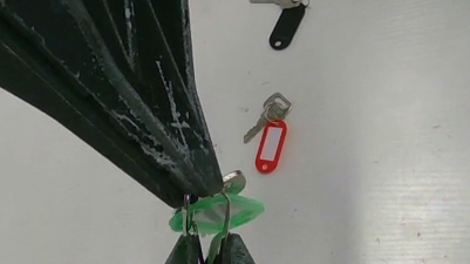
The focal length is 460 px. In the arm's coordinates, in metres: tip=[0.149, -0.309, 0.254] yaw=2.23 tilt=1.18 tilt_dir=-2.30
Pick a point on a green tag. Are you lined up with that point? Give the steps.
Green tag: pixel (218, 212)
Going straight down, the gripper lands at: (216, 243)
Error right in the picture ≈ 0.008 m
Error up in the picture ≈ 0.007 m
Picture right, in the arm's axes = (cos(yaw), sin(yaw)) = (cos(2.23), sin(2.23)) = (-0.612, 0.790)
Picture up, in the arm's axes = (-sin(yaw), cos(yaw)) = (-0.790, -0.612)
Move = error right × picture right + error up × picture up = 0.008 × (-0.612, 0.790) + 0.007 × (-0.790, -0.612) = (-0.010, 0.002) m
Goal = tip + move = (0.149, -0.309) + (-0.010, 0.002) = (0.139, -0.307) m
Distance to move = √((-0.010)² + 0.002²) = 0.010 m
Lined up (within 0.02 m)? 0.010 < 0.02, so yes
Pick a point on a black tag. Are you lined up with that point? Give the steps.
Black tag: pixel (285, 22)
Going straight down, the gripper lands at: (216, 243)
Error right in the picture ≈ -0.034 m (measured parallel to the ground, though from here the point appears right of the landing spot)
Error up in the picture ≈ 0.234 m
Picture right, in the arm's axes = (cos(yaw), sin(yaw)) = (cos(2.23), sin(2.23)) = (-0.612, 0.790)
Picture up, in the arm's axes = (-sin(yaw), cos(yaw)) = (-0.790, -0.612)
Move = error right × picture right + error up × picture up = -0.034 × (-0.612, 0.790) + 0.234 × (-0.790, -0.612) = (-0.164, -0.170) m
Goal = tip + move = (0.149, -0.309) + (-0.164, -0.170) = (-0.015, -0.479) m
Distance to move = √((-0.164)² + (-0.170)²) = 0.236 m
Lined up (within 0.02 m)? 0.236 ≥ 0.02, so no
